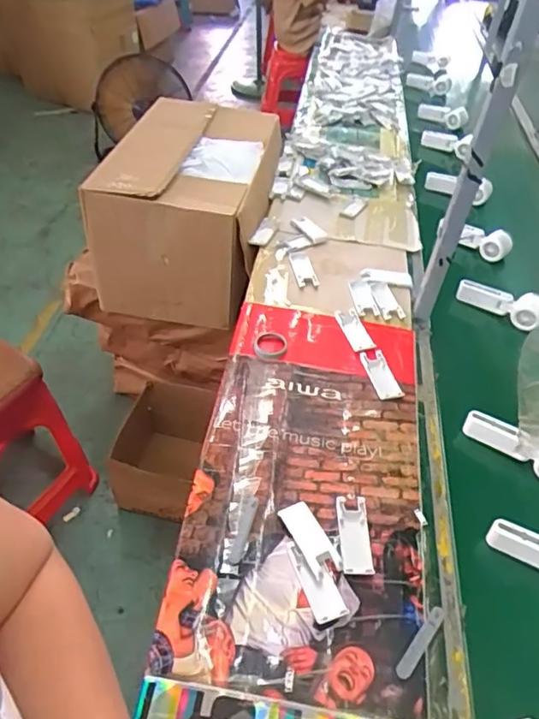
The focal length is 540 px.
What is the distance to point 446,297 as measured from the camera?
3.596 feet

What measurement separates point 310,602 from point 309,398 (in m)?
0.322

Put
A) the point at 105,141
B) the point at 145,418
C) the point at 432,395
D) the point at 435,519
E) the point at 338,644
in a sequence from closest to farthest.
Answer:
the point at 338,644
the point at 435,519
the point at 432,395
the point at 145,418
the point at 105,141

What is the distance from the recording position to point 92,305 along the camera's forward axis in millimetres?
1421

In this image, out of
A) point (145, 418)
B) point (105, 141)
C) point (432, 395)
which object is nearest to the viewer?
point (432, 395)

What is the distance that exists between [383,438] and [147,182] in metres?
0.732

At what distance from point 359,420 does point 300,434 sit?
0.100 meters

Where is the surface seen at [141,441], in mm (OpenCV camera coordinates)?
(-399, 255, 1681)

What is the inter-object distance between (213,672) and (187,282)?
868 mm

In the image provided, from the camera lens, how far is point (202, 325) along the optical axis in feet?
4.440

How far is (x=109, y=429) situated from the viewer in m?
1.694

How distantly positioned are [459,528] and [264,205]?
0.808m

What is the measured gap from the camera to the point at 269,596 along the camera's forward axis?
650 millimetres

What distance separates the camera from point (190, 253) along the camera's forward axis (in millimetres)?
1201

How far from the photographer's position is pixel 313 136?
169.5cm

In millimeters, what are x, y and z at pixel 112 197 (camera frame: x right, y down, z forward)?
(-331, -342, 1135)

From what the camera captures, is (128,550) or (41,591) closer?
(41,591)

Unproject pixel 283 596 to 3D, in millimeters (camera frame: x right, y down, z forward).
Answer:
(17, 286, 651)

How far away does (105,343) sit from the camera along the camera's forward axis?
1.684 m

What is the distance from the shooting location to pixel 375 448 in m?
0.813

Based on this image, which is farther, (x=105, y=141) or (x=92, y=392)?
(x=105, y=141)

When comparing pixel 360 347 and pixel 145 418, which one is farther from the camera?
pixel 145 418

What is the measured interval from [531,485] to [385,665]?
0.376 m
